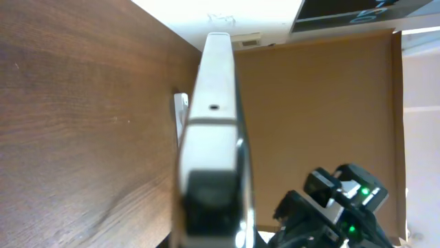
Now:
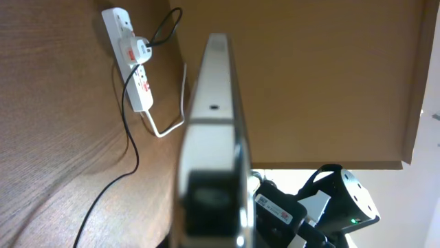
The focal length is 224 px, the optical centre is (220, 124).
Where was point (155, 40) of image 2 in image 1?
hidden
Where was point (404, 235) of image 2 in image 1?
out of view
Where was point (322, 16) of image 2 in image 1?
[319, 108]
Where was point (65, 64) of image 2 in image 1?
[155, 124]
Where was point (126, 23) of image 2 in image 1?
[186, 102]
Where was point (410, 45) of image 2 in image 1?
[388, 135]
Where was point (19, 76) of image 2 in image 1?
[139, 128]
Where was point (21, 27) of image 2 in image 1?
[144, 103]
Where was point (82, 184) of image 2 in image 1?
[149, 202]
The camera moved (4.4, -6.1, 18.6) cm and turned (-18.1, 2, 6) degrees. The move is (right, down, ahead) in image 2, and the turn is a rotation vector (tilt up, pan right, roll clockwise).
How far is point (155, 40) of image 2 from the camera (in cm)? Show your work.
In image 1: hidden, so can't triangulate
Depth ≈ 62.1 cm
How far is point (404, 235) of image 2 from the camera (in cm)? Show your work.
In image 1: out of view, so can't triangulate
Depth ≈ 280.4 cm
